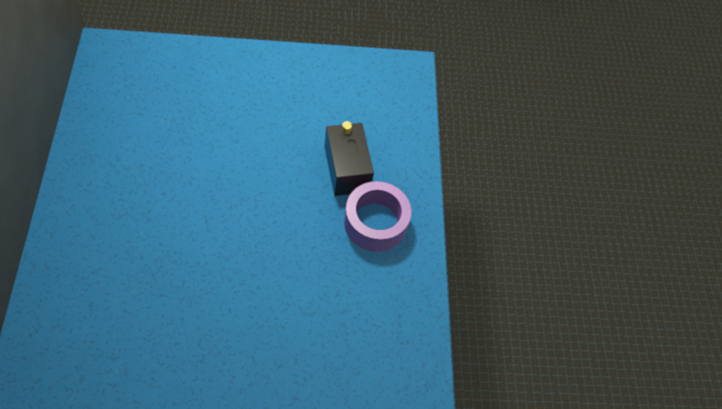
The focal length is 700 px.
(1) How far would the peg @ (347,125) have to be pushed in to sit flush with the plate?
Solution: 1.5 cm.
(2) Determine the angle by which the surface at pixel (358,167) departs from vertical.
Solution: 90°.
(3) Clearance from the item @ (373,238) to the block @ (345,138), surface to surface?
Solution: 0.8 cm.
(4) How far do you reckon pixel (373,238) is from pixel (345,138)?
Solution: 18.7 cm.
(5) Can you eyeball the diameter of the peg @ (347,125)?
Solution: 1.6 cm.
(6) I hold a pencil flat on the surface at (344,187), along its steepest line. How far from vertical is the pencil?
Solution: 0°.
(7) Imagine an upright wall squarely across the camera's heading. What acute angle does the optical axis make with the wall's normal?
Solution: 60°.
